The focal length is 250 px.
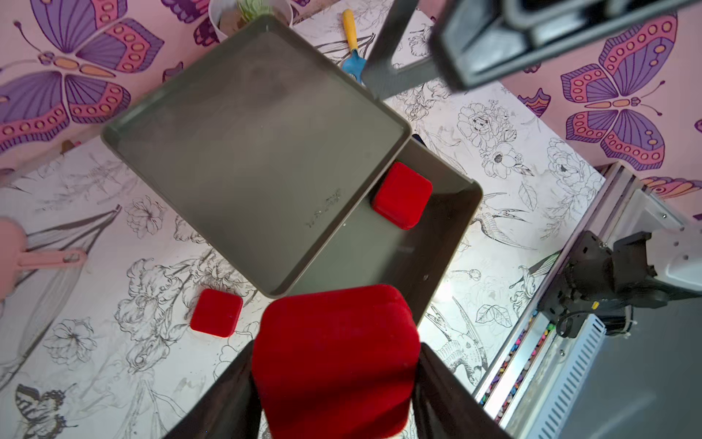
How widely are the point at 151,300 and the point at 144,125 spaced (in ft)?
0.862

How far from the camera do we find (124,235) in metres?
0.373

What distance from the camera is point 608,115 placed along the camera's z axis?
20.43 inches

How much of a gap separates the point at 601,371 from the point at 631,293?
15.3 centimetres

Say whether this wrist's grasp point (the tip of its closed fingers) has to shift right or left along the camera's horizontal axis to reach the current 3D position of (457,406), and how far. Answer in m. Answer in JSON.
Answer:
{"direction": "right", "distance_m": 0.032}

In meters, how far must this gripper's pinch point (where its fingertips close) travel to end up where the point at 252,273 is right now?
0.112

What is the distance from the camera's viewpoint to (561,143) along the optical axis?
0.555 m

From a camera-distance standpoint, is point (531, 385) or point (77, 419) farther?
point (531, 385)

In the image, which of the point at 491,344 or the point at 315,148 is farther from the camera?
the point at 491,344

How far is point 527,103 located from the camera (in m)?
0.609

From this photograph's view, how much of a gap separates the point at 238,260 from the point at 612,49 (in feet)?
2.350

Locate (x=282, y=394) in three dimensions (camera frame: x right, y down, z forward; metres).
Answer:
(-0.015, 0.045, 0.066)

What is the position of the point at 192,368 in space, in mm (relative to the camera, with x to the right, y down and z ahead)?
(-203, 197, 340)

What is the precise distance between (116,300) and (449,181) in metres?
0.464

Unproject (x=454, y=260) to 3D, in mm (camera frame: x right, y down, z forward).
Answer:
(203, 75, 437)

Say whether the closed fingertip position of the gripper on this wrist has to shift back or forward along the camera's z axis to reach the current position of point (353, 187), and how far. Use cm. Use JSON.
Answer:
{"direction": "forward", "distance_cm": 12.4}

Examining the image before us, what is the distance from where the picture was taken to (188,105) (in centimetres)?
21.7

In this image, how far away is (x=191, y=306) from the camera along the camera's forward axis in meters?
0.360

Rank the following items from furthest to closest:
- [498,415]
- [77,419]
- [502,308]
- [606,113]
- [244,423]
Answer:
[606,113] → [502,308] → [498,415] → [77,419] → [244,423]

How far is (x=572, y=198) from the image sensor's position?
518mm

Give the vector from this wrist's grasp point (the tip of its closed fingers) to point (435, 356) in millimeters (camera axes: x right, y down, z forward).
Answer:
(32, -6, -12)

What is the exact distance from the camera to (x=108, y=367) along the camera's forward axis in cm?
32.6

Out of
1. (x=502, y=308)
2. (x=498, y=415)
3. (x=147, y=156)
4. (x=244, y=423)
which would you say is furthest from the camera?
(x=502, y=308)

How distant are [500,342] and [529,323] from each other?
70 mm

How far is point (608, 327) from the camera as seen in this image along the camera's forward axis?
434 millimetres

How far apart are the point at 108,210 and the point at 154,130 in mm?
275

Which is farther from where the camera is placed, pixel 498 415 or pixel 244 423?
pixel 498 415
